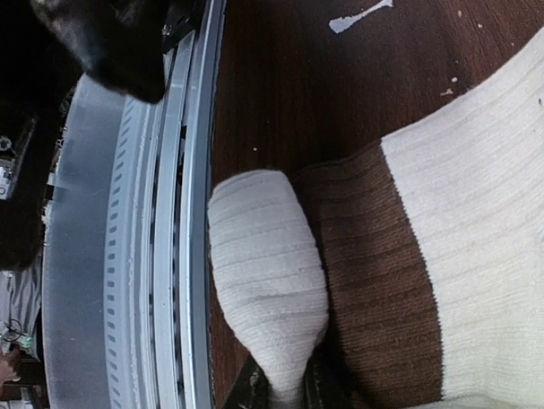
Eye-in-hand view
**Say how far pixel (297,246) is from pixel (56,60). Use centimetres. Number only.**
10.5

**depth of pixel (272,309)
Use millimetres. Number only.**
81

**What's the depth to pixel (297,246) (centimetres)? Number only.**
9.0

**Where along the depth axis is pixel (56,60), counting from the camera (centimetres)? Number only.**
8.1

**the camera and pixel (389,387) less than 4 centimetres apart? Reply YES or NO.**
NO.

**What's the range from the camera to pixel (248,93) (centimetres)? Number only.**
14.6

